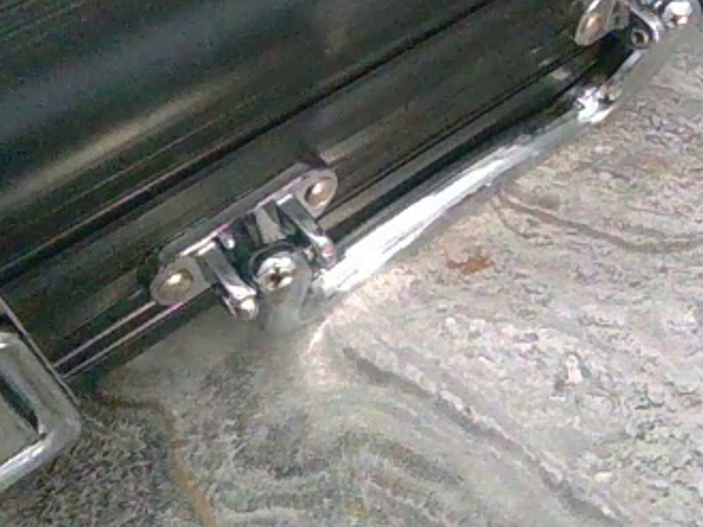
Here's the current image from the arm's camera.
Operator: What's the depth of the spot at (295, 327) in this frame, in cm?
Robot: 16.8
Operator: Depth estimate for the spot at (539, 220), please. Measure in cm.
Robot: 17.8
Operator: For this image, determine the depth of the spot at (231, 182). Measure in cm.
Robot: 13.2
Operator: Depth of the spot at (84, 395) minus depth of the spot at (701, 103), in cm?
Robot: -3.1
